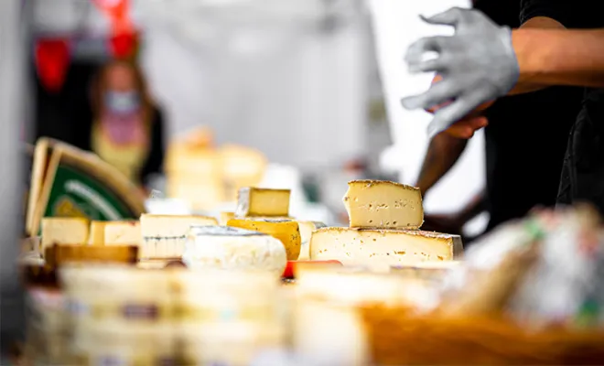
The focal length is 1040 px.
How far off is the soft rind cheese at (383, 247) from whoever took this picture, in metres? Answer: 1.454 metres.
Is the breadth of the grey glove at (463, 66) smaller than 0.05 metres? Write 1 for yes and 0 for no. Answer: 0
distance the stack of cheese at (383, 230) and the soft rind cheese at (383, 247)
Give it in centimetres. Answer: 2.5 centimetres.
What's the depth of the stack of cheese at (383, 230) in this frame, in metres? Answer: 1.460 metres.
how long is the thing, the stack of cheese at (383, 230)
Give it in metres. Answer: 0.204 metres.
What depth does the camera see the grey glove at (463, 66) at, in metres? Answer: 1.234 metres.
